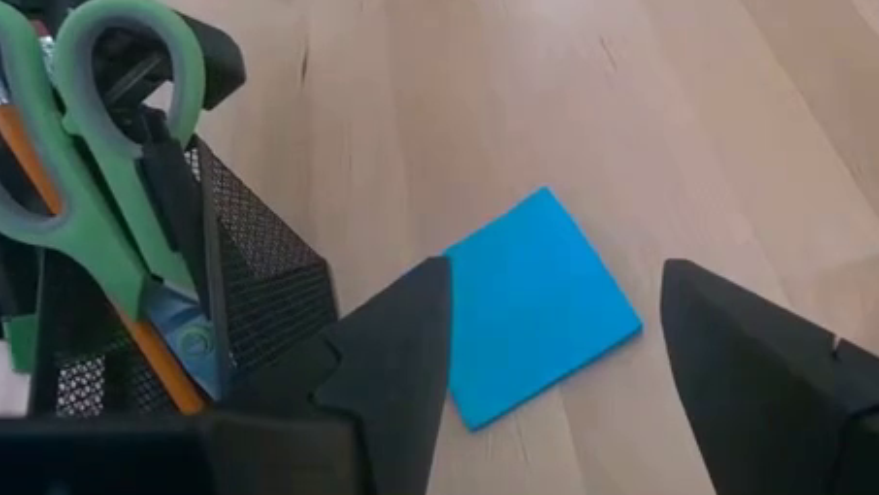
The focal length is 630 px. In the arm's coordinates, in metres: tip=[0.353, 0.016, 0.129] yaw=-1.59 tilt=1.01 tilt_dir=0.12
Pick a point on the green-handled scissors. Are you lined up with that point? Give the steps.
Green-handled scissors: pixel (53, 132)
Spot straight below the gripper: (623, 474)
Error right in the image ≈ -0.152 m
Error up in the image ≈ 0.073 m
Image right, in the arm's axes = (cos(yaw), sin(yaw)) = (cos(-1.59), sin(-1.59)) = (-0.019, -1.000)
Image up, in the arm's axes = (-sin(yaw), cos(yaw)) = (1.000, -0.019)
Move = error right × image right + error up × image up = -0.152 × (-0.019, -1.000) + 0.073 × (1.000, -0.019) = (0.076, 0.151) m
New position = tip + move = (0.353, 0.016) + (0.076, 0.151) = (0.429, 0.167) m
Distance to move = √(0.076² + 0.151²) = 0.169 m
Lined up (within 0.02 m)? 0.169 ≥ 0.02, so no
